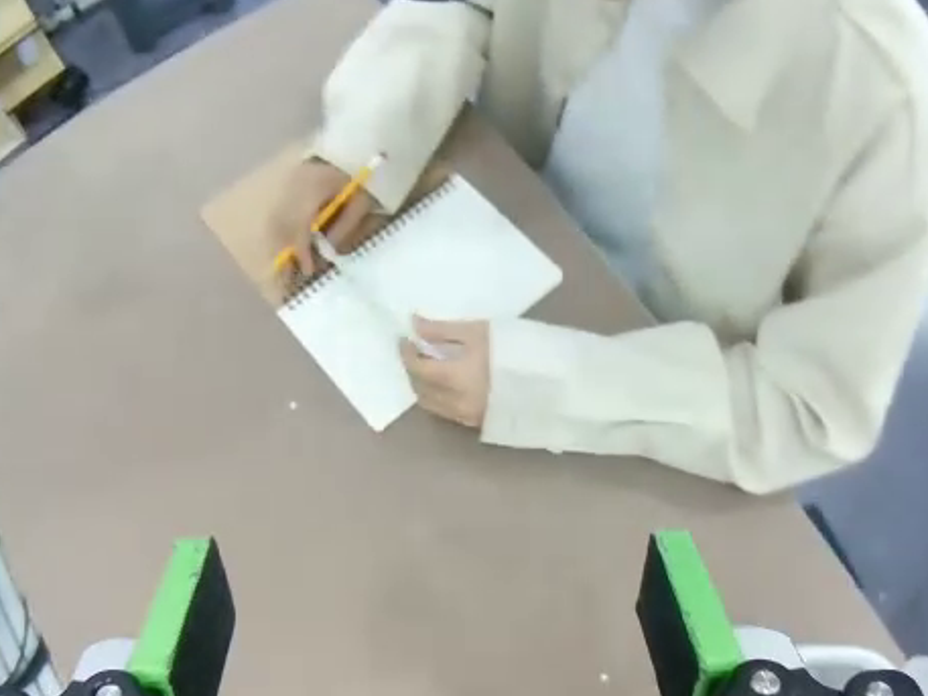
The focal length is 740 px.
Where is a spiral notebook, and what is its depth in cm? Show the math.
Position in the image: (449, 260)
Endpoints: (325, 374), (508, 222)
Apparent size = √((508 - 325)² + (374 - 222)²) = 238 px
Actual size ≈ 20.9 cm
Distance = focal length × actual size / apparent size = 740 × 20.9 / 238 = 65.0 cm
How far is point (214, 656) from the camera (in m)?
0.124
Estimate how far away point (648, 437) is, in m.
0.529
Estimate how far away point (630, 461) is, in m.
0.582
